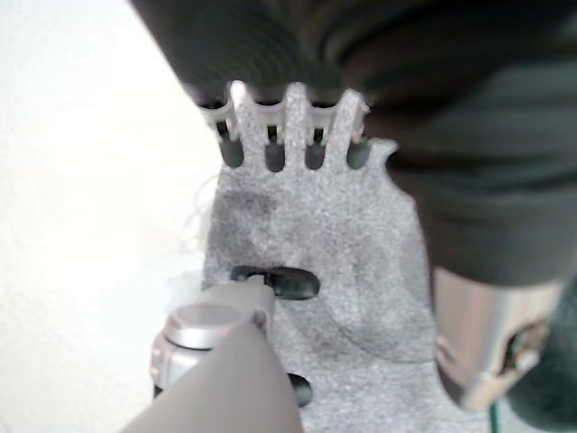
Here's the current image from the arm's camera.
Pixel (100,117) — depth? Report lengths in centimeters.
61.0
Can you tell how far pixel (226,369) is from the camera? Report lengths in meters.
0.201
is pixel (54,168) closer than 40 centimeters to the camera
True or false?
false
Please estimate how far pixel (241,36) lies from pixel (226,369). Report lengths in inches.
7.9
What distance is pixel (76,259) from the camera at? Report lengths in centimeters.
60.9
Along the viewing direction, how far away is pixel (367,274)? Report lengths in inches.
25.3
